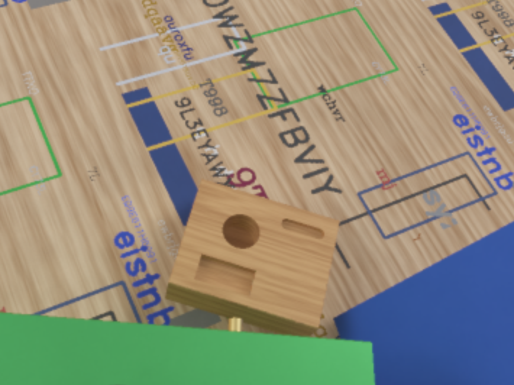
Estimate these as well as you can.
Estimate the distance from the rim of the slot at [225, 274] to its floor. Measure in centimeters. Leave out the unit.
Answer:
0.5
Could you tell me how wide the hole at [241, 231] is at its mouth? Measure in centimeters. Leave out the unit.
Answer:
2.2
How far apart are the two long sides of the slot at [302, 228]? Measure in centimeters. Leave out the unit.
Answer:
0.7
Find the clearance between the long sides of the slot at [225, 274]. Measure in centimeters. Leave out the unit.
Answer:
1.6
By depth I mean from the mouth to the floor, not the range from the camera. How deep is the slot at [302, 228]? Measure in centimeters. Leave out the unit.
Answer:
0.3
